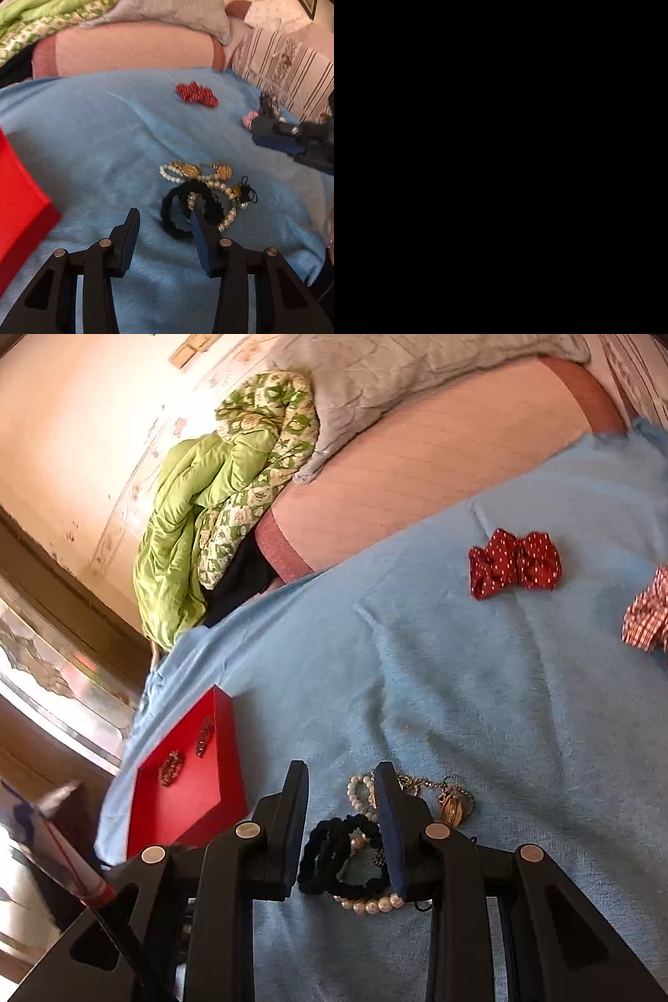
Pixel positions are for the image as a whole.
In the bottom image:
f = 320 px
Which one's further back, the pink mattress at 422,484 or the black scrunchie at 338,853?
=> The pink mattress
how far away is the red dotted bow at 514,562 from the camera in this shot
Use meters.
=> 0.222 m
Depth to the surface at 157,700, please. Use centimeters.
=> 68.4 cm
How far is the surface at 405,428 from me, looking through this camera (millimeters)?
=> 410 mm
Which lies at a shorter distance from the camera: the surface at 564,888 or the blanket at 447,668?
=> The surface at 564,888
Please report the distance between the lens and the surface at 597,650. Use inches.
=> 6.2 in
